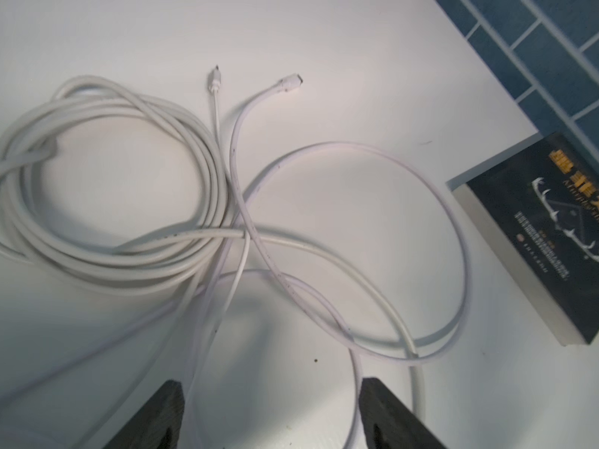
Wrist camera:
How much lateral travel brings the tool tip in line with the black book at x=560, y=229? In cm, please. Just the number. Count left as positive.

-25.9

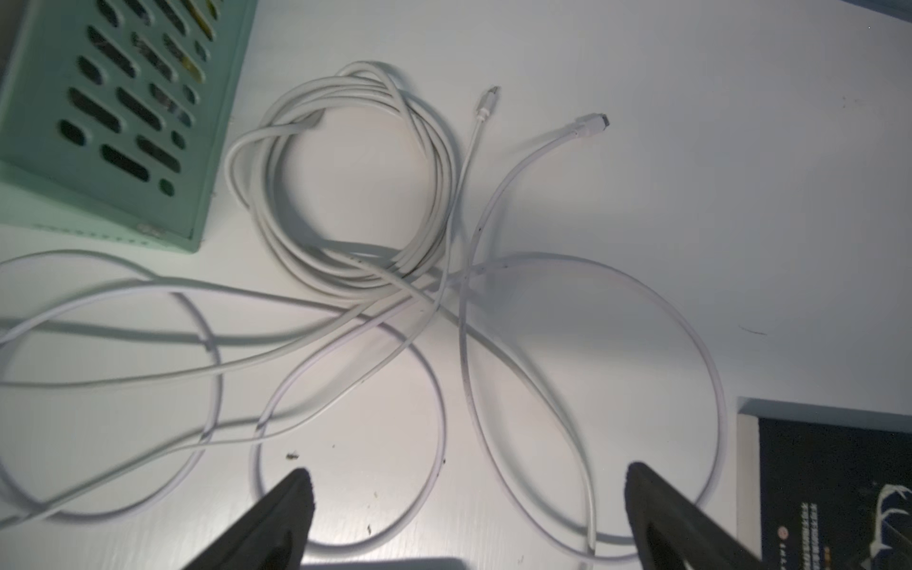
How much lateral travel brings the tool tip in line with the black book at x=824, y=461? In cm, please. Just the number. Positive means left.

-23.3

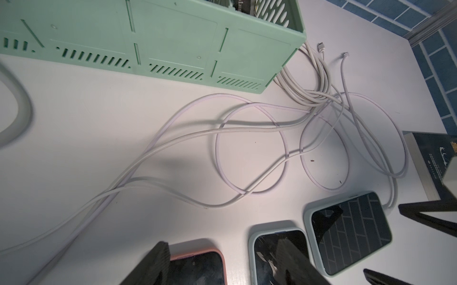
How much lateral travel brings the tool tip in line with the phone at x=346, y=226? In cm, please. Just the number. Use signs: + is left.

-16.9

